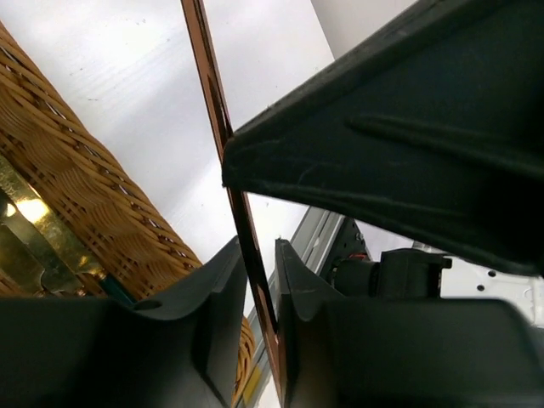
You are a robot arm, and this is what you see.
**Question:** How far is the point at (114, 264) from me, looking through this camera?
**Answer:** About 9.0 in from the camera.

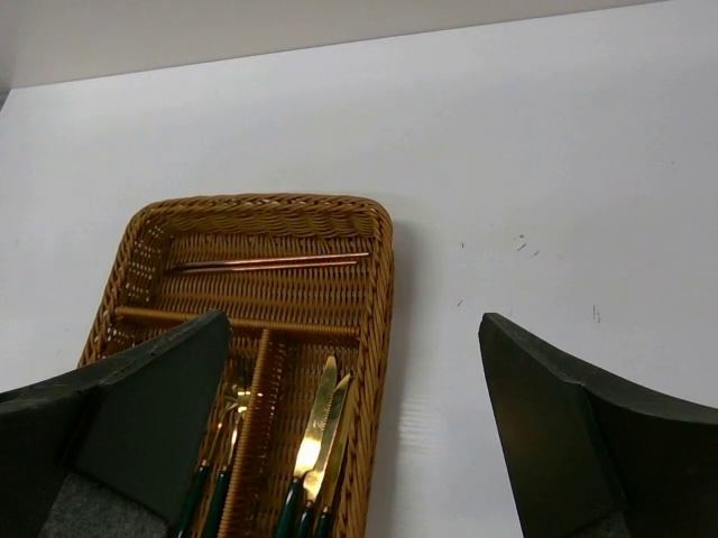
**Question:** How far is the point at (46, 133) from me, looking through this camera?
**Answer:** About 25.9 in from the camera.

